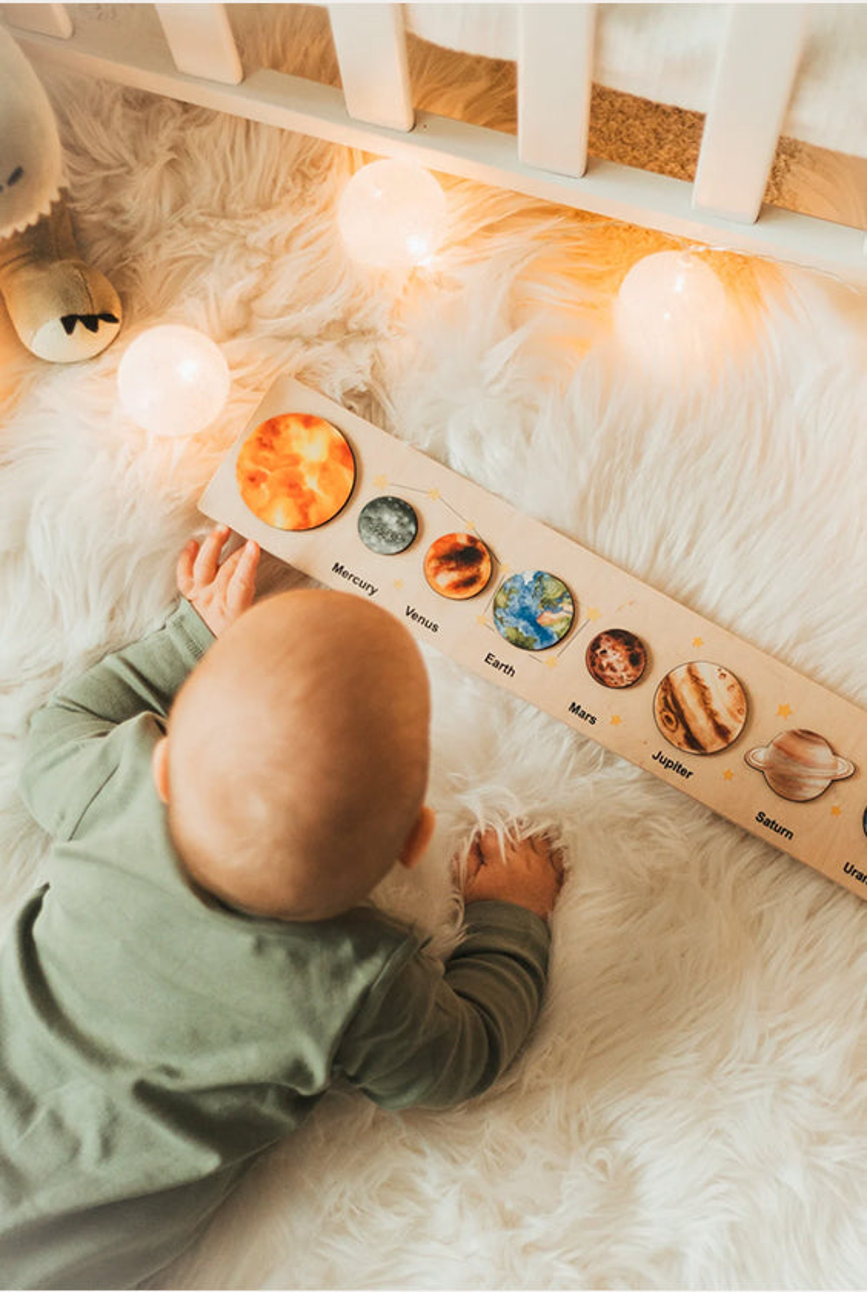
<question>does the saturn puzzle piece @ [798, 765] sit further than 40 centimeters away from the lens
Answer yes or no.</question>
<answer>Yes.</answer>
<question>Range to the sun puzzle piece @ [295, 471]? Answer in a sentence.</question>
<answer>The camera is separated from the sun puzzle piece @ [295, 471] by 91.3 centimeters.</answer>
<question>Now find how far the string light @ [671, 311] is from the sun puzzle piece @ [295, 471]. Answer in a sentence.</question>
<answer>The distance of the sun puzzle piece @ [295, 471] from the string light @ [671, 311] is about 23.2 centimeters.</answer>
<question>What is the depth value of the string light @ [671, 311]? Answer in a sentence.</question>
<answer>From the viewpoint of this photo, the string light @ [671, 311] is 88.1 centimeters away.</answer>
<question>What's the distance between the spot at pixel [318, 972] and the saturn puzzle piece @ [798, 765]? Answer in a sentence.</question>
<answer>The 3D distance between the spot at pixel [318, 972] and the saturn puzzle piece @ [798, 765] comes to 28.7 centimeters.</answer>
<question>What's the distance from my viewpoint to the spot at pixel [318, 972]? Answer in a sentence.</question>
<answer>From the lens, the spot at pixel [318, 972] is about 79.5 centimeters away.</answer>
